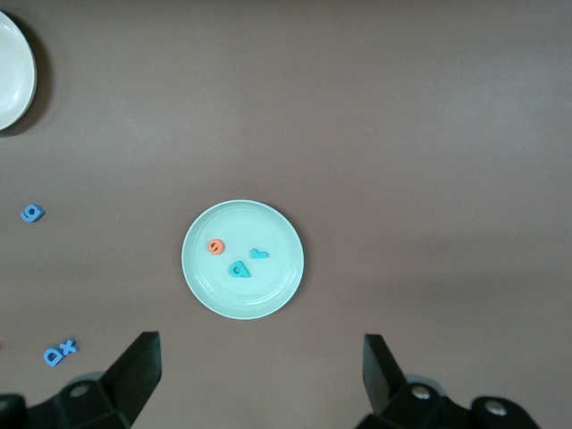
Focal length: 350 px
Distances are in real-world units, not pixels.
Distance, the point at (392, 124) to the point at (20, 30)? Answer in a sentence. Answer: They're about 59.9 cm apart.
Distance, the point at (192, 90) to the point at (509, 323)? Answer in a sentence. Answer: They're about 65.5 cm apart.
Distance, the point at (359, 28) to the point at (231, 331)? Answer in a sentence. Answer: They're about 54.0 cm apart.
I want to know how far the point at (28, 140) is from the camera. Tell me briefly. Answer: Maybe 57.5 cm.
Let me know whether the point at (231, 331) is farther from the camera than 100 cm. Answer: no
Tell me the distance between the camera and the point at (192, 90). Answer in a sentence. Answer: That's 55.4 cm.
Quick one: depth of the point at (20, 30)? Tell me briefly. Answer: Around 53.3 cm.
